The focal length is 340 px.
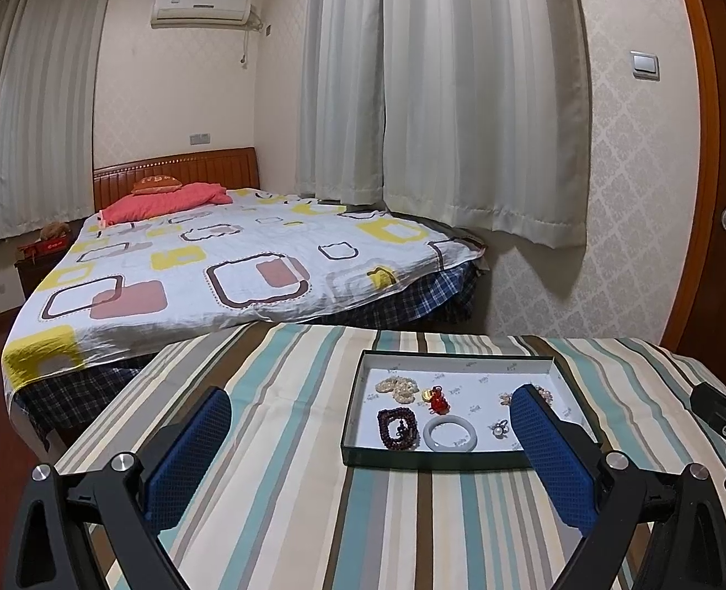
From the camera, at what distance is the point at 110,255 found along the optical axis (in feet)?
3.231

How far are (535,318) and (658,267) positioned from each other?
489mm

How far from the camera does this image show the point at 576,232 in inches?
33.97

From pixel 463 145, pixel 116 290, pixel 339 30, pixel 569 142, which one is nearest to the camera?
pixel 116 290

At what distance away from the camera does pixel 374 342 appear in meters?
0.625

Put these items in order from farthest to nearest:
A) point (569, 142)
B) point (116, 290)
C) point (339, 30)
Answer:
point (339, 30)
point (569, 142)
point (116, 290)

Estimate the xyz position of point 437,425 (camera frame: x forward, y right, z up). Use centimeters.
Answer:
(42.2, 9.8, -17.5)

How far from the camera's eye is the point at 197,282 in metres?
0.774

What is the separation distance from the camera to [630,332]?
0.810 meters

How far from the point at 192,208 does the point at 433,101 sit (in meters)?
1.603

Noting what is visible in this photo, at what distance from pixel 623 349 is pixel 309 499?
0.692 meters

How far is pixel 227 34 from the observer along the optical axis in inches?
81.32

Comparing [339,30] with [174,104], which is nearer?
[339,30]

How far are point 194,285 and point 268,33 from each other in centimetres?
254.8

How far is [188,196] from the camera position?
6.387ft

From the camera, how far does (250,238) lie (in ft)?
3.738

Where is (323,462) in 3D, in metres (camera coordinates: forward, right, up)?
(0.366, -0.048, -0.198)

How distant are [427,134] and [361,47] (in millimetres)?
574

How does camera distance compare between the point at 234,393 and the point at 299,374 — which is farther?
the point at 299,374

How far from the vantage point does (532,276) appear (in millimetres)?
1065

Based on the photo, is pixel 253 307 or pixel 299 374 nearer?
pixel 299 374

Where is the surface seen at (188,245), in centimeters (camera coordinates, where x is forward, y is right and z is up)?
(106.0, -60.6, 17.2)

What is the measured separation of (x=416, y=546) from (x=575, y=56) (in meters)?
1.179
